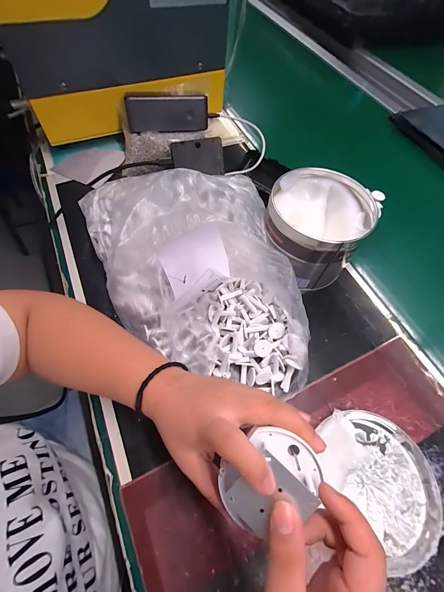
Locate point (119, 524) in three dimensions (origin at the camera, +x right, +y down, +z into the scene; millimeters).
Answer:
(-93, 207, 252)

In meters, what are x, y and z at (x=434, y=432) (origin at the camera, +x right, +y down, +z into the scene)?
(0.235, 0.150, 0.310)

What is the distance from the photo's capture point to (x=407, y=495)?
0.278 meters

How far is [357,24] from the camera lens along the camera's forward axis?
804mm

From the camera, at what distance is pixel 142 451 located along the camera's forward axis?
0.280 m

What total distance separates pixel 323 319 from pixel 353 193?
0.551 feet

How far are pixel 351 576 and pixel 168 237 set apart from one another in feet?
0.947

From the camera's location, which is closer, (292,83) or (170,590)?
(170,590)

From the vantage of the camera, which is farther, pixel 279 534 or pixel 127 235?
pixel 127 235

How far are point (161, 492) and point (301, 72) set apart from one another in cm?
131.1

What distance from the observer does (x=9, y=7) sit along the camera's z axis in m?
0.490

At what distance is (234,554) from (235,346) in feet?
0.616

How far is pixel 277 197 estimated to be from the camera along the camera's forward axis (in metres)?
0.374

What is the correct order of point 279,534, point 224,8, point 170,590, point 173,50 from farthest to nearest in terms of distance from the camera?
1. point 173,50
2. point 224,8
3. point 170,590
4. point 279,534

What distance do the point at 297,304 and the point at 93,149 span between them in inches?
18.36

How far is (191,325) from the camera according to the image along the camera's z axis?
325mm

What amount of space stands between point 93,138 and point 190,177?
25.5 cm

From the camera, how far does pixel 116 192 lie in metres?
0.365

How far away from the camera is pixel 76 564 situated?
238mm

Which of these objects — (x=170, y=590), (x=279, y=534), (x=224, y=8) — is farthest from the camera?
(x=224, y=8)

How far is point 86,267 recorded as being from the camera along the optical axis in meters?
0.399

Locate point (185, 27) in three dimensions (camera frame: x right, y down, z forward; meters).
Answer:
(-0.062, -0.460, 0.473)

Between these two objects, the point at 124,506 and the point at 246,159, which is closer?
the point at 124,506
